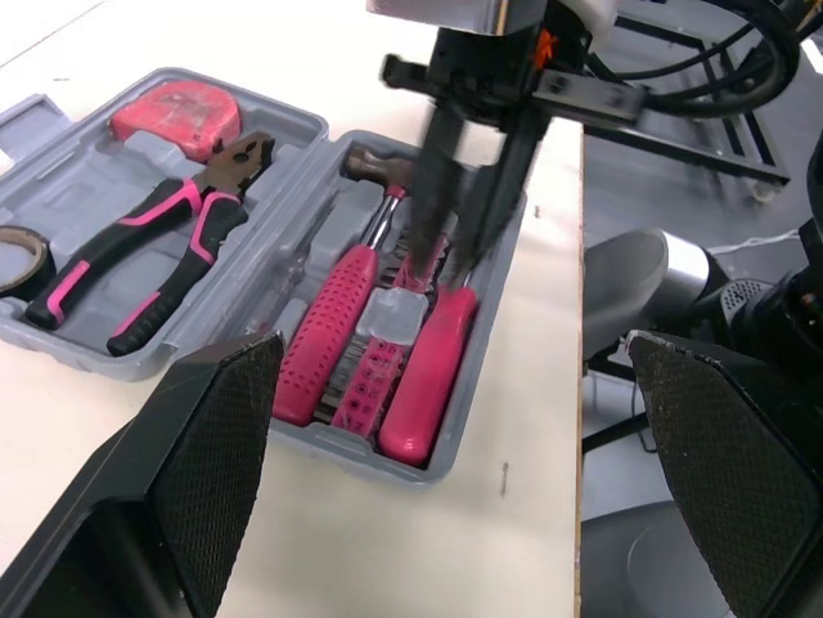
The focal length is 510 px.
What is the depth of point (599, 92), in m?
0.168
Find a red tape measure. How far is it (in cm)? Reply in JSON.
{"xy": [178, 108], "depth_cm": 29.8}
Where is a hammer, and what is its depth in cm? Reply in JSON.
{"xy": [328, 328], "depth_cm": 22.9}
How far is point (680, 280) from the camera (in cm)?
40.6
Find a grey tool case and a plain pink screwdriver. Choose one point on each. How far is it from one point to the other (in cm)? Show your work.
Grey tool case: pixel (310, 180), depth ≈ 28.5 cm
Plain pink screwdriver: pixel (431, 374), depth ≈ 22.1 cm
Difference across the image ≈ 11.8 cm
Depth difference = 28.5 - 22.1 = 6.4 cm
Straight-line distance = √(difference across the image² + depth difference²) = √(11.8² + 6.4²) = 13.4 cm
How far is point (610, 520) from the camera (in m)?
0.320
